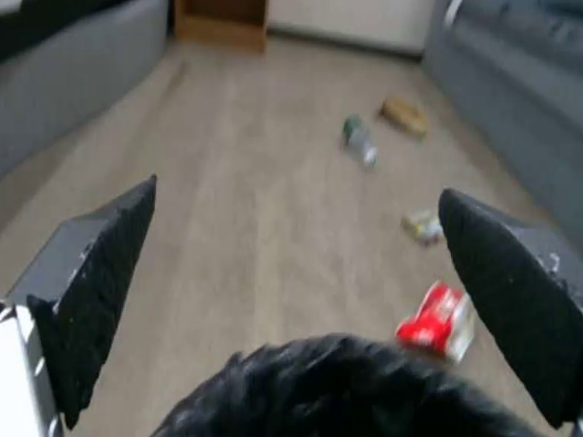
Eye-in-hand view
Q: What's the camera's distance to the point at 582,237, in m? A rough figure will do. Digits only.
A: 0.89
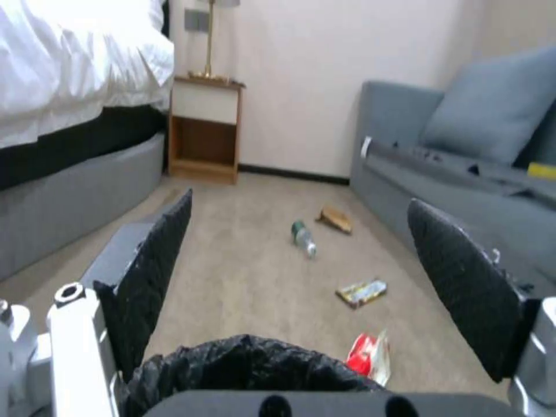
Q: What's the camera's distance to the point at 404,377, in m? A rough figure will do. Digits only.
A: 0.61
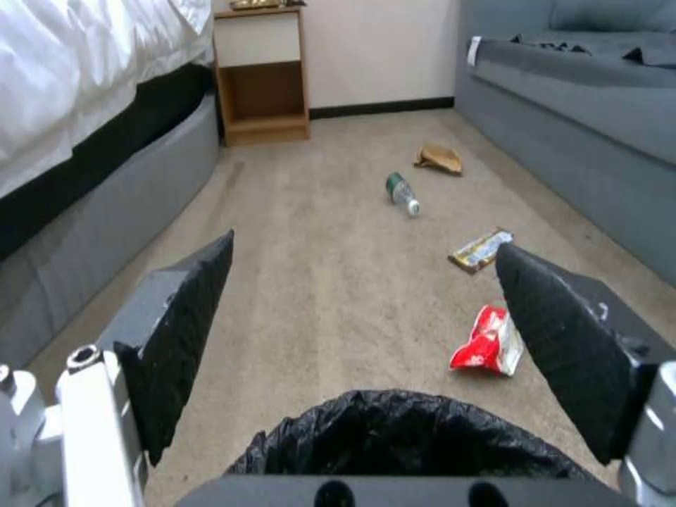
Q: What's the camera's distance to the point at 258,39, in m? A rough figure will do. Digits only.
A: 1.48
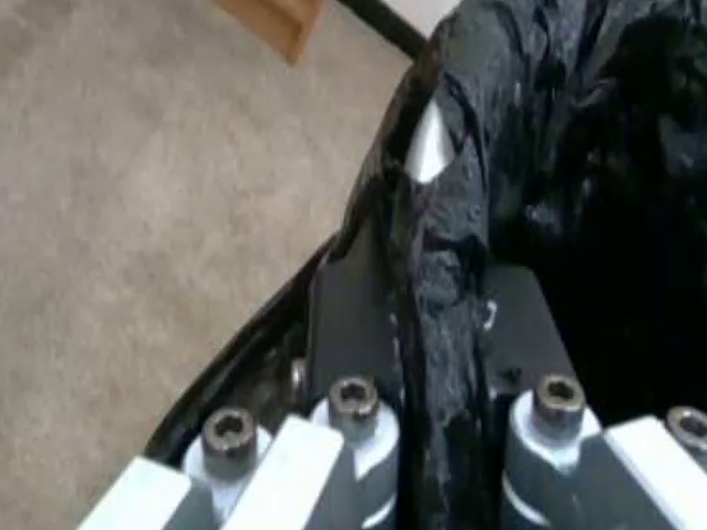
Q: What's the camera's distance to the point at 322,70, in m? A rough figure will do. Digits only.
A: 1.05
